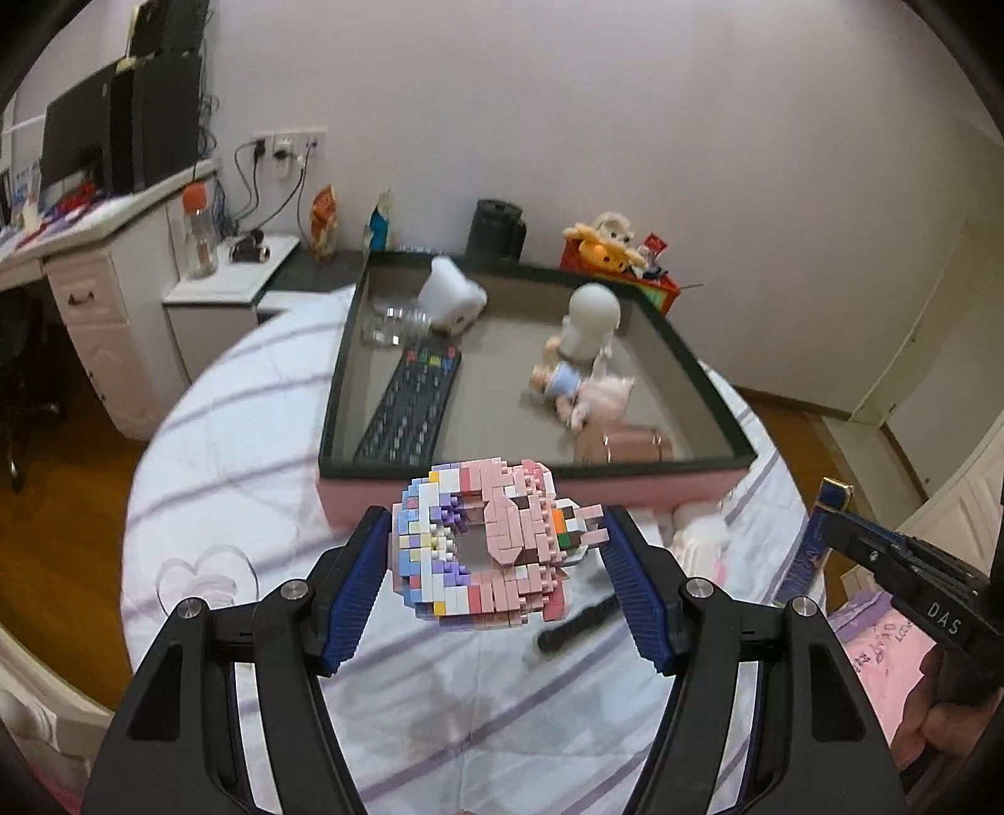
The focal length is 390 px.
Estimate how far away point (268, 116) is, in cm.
72.0
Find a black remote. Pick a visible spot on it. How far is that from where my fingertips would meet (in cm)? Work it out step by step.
Where the fingertips would meet: pixel (491, 513), depth: about 13.1 cm
Black remote: pixel (406, 422), depth: about 23.4 cm
Ahead = object depth - fingertip depth = 23.4 - 13.1 = 10.3 cm
Right of the fingertips: about -5.3 cm
Down from the fingertips: about -2.9 cm
Distance = sqrt(ahead^2 + right^2 + down^2) = sqrt(10.3^2 + (-5.3)^2 + (-2.9)^2) = 11.9 cm
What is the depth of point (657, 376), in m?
0.345
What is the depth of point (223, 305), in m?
0.759
